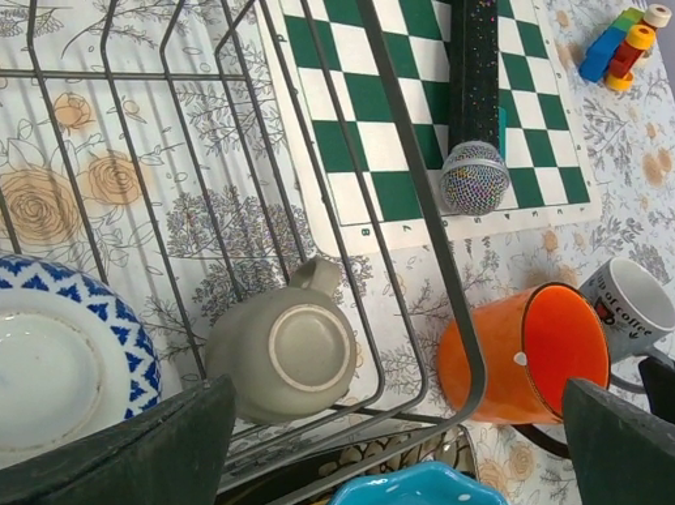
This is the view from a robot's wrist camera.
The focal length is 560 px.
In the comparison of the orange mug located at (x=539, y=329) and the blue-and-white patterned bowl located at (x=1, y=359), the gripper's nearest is the blue-and-white patterned bowl.
